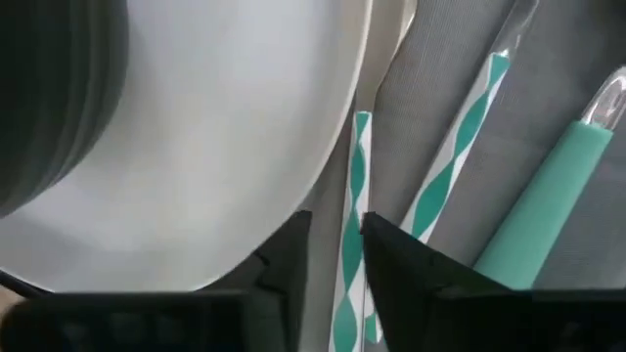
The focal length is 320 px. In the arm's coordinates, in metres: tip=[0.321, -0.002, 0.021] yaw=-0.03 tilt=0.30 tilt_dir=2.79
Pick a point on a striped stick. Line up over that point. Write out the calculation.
Striped stick: at (352, 245)
Going straight down, the gripper lands at: (352, 206)
Offset right in the picture ≈ 0.001 m
Offset up in the picture ≈ -0.016 m
Picture right, in the arm's axes = (cos(yaw), sin(yaw)) = (cos(-0.03), sin(-0.03)) = (1.000, -0.030)
Picture up, in the arm's axes = (-sin(yaw), cos(yaw)) = (0.030, 1.000)
Move = offset right × picture right + offset up × picture up = 0.001 × (1.000, -0.030) + (-0.016) × (0.030, 1.000) = (0.001, -0.016) m
Target = tip + move = (0.321, -0.002) + (0.001, -0.016) = (0.322, -0.018) m
Distance to move = √(0.001² + (-0.016)²) = 0.016 m
Lined up to begin with (within 0.02 m)? 0.016 < 0.02, so yes
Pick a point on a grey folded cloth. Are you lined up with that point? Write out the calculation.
Grey folded cloth: at (460, 68)
Going straight down, the gripper lands at: (352, 206)
Offset right in the picture ≈ 0.034 m
Offset up in the picture ≈ 0.053 m
Picture right, in the arm's axes = (cos(yaw), sin(yaw)) = (cos(-0.03), sin(-0.03)) = (1.000, -0.030)
Picture up, in the arm's axes = (-sin(yaw), cos(yaw)) = (0.030, 1.000)
Move = offset right × picture right + offset up × picture up = 0.034 × (1.000, -0.030) + 0.053 × (0.030, 1.000) = (0.036, 0.052) m
Target = tip + move = (0.321, -0.002) + (0.036, 0.052) = (0.357, 0.050) m
Distance to move = √(0.036² + 0.052²) = 0.063 m
Lined up (within 0.02 m)? 0.063 ≥ 0.02, so no
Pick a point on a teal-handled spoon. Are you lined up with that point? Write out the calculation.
Teal-handled spoon: at (553, 186)
Going straight down, the gripper lands at: (352, 206)
Offset right in the picture ≈ 0.066 m
Offset up in the picture ≈ 0.017 m
Picture right, in the arm's axes = (cos(yaw), sin(yaw)) = (cos(-0.03), sin(-0.03)) = (1.000, -0.030)
Picture up, in the arm's axes = (-sin(yaw), cos(yaw)) = (0.030, 1.000)
Move = offset right × picture right + offset up × picture up = 0.066 × (1.000, -0.030) + 0.017 × (0.030, 1.000) = (0.067, 0.015) m
Target = tip + move = (0.321, -0.002) + (0.067, 0.015) = (0.388, 0.013) m
Distance to move = √(0.067² + 0.015²) = 0.069 m
Lined up (within 0.02 m)? 0.069 ≥ 0.02, so no
